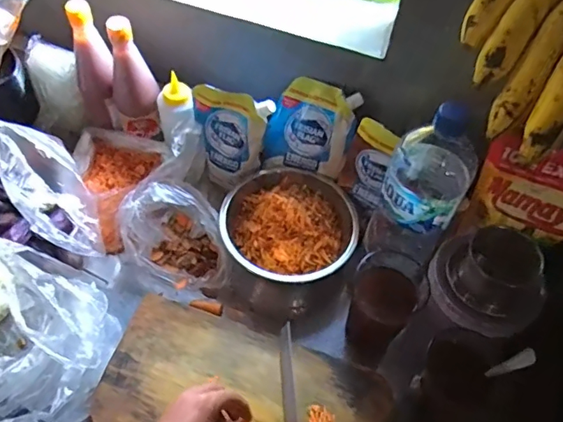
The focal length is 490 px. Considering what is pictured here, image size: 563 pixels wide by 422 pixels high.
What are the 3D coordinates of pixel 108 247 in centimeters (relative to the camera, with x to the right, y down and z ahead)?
(-25.4, 5.4, 71.1)

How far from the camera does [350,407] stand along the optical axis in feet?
1.967

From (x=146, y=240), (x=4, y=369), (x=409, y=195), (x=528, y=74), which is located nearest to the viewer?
(x=528, y=74)

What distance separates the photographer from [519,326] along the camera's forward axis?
53.6 cm

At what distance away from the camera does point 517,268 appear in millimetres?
544

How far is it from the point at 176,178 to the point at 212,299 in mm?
178

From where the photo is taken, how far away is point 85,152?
0.747 m

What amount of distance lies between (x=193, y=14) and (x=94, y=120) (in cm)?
24.3

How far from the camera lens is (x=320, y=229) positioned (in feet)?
2.302

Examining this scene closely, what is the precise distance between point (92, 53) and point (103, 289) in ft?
1.099

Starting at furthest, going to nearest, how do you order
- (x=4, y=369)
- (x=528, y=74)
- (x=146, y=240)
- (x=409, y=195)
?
(x=146, y=240), (x=4, y=369), (x=409, y=195), (x=528, y=74)

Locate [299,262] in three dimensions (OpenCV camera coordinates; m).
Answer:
(0.025, 0.072, 0.678)

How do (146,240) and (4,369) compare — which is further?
(146,240)

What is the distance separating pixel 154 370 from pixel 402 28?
0.519 meters

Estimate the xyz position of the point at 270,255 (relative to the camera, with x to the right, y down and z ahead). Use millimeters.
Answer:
(-15, 62, 681)

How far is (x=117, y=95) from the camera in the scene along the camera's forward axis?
72.1cm

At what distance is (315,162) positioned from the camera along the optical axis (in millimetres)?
734

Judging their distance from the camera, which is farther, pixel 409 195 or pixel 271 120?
pixel 271 120

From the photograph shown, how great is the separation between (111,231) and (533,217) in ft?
1.827

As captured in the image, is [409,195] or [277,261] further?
[277,261]

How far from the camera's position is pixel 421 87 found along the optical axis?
644mm

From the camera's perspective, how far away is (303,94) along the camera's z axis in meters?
0.715

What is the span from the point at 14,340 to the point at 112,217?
0.673ft
